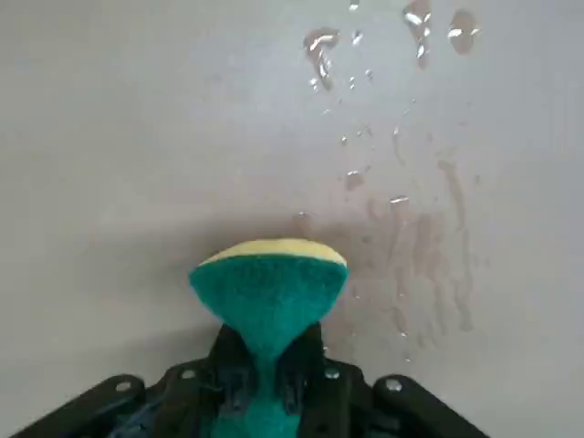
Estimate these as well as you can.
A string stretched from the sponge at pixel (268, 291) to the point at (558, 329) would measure 16.3cm.
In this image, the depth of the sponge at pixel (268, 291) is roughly 12.3cm.
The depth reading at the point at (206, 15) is 16.2cm.
